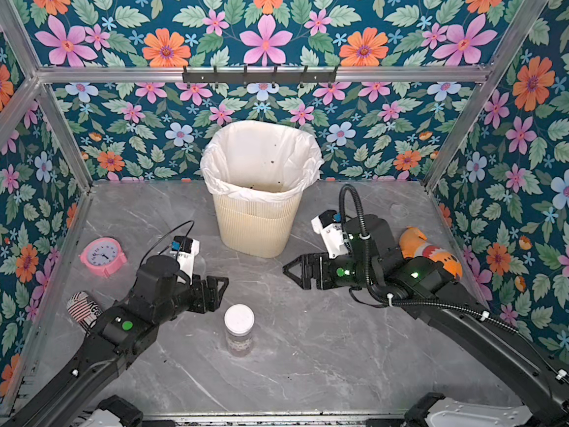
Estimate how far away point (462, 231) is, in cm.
110.4
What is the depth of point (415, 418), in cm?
65.9
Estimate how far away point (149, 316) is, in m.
0.580
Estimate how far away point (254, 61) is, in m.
0.936
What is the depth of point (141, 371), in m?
0.845
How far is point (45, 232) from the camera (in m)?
1.038
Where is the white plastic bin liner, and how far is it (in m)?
(259, 161), 0.993 m
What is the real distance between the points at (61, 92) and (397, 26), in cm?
88.9
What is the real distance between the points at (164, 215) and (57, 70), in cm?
49.2
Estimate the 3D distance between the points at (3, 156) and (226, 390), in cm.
75.6
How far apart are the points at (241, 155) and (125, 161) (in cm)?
43.4
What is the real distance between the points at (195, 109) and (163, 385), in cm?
73.5
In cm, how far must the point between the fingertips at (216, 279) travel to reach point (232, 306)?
6.7
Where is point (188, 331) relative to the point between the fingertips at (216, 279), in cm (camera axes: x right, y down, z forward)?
-7.9, 15.4, 12.7
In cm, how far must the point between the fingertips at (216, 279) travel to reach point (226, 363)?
23.0
